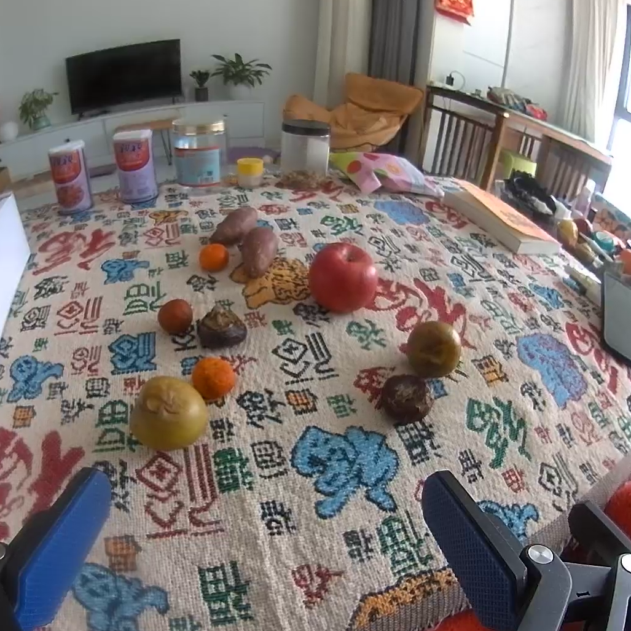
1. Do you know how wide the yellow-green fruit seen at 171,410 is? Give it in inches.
1.9 in
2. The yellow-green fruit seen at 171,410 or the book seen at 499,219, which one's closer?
the yellow-green fruit
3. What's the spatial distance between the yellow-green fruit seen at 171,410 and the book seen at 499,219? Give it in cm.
59.0 cm
